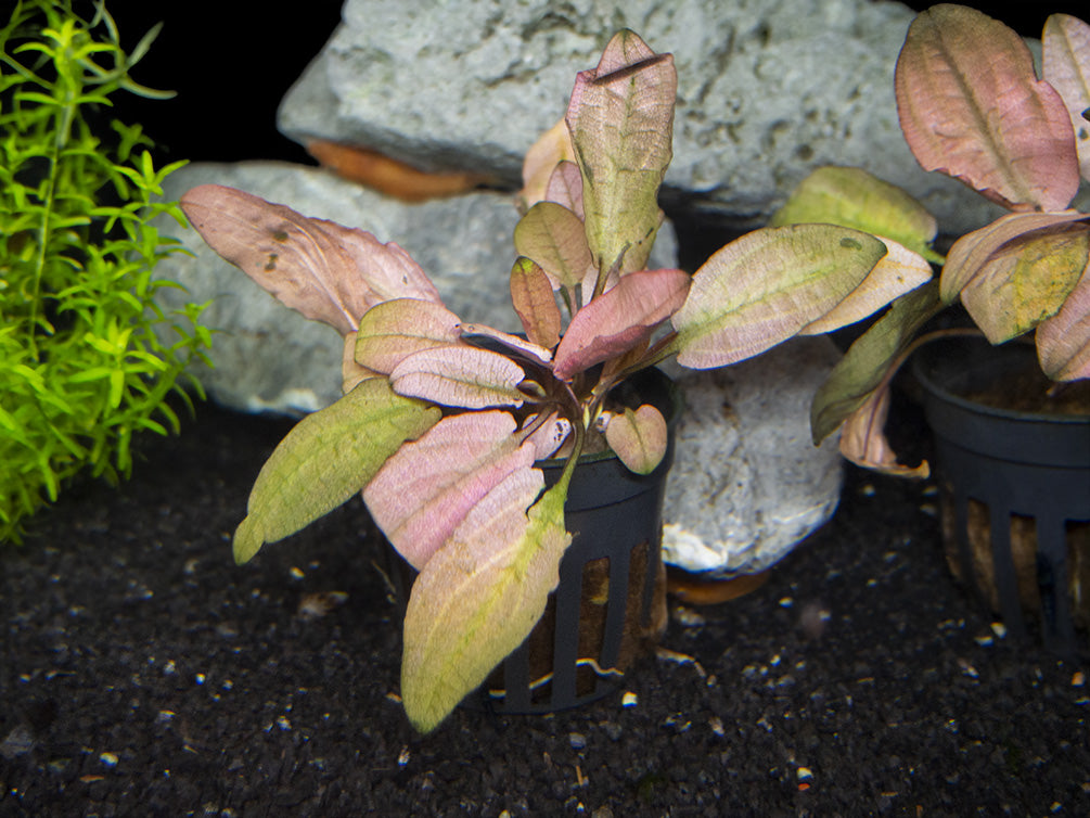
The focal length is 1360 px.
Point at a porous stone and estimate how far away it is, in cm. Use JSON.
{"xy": [312, 349], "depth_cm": 29.9}
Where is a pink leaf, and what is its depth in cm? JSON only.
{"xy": [305, 256], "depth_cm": 23.3}
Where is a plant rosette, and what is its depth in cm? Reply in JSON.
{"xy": [520, 391], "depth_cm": 22.6}
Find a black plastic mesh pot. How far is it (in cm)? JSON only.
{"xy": [594, 579], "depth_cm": 23.2}
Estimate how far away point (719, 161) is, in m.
0.277
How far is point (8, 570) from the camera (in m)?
0.274
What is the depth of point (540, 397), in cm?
22.8
